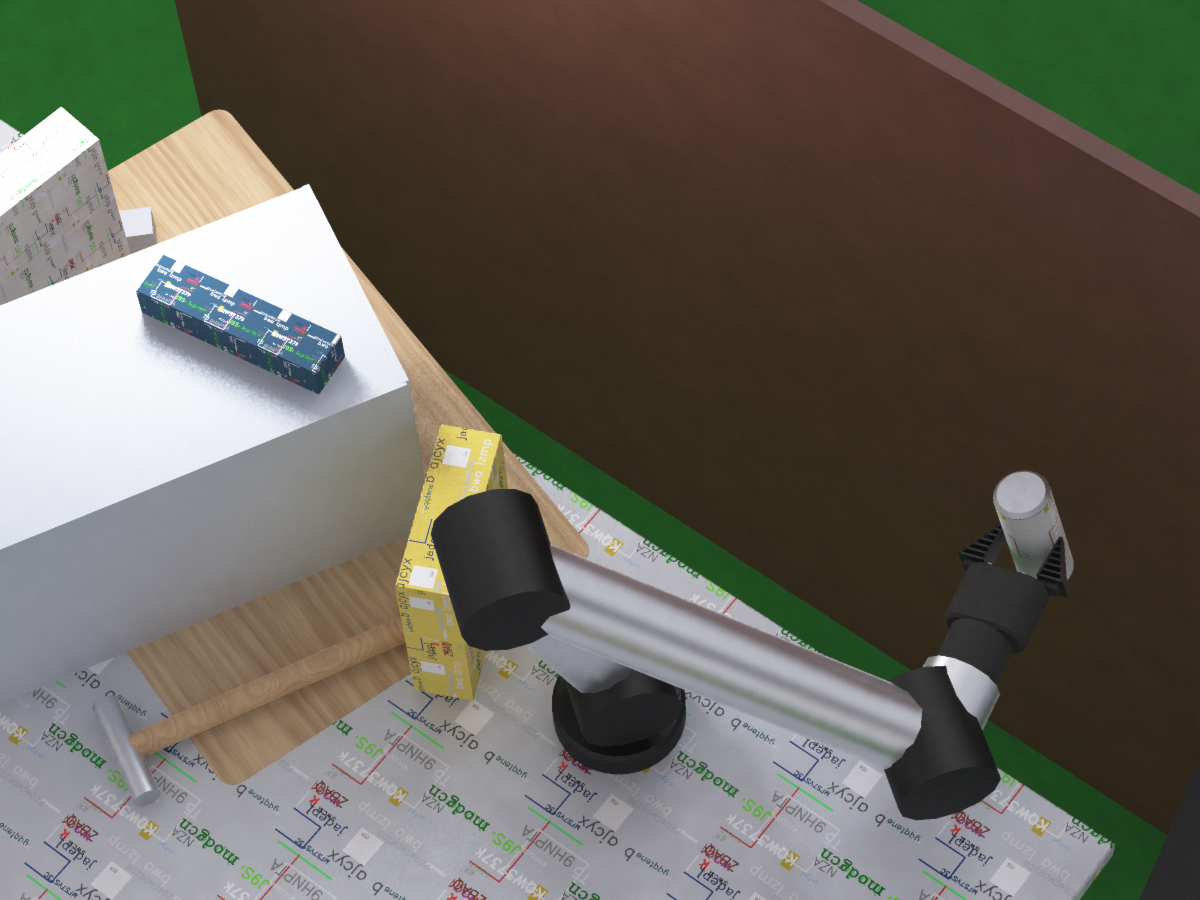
Q: how far the surface at [17, 512] from the hammer at [227, 706]
A: Approximately 0.30 m.
Q: Where along the depth axis is the surface at [183, 470], counting from the camera?
A: Depth: 3.07 m.
Q: Estimate the distance from the camera to the surface at [17, 512].
A: 3.05 m, roughly.
Q: What depth does the camera see the hammer at [227, 706] at?
A: The hammer at [227, 706] sits about 3.21 m away.
Q: How much farther from the viewer is the surface at [52, 75] than the can at [1029, 520]?
A: 1.46 m farther.
